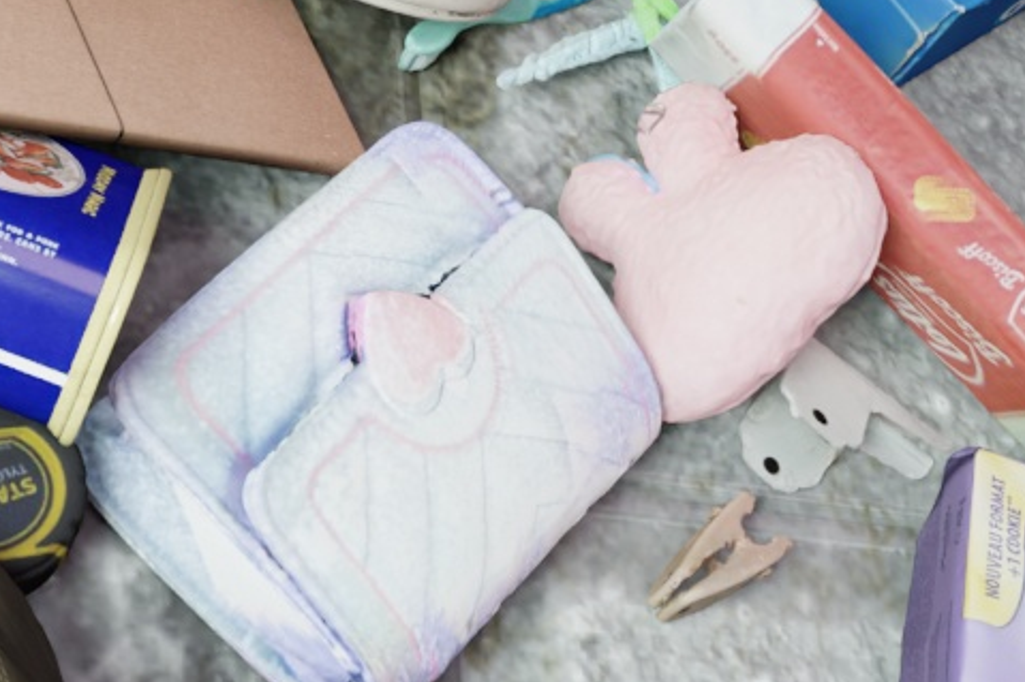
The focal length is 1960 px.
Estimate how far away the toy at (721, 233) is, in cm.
64.3
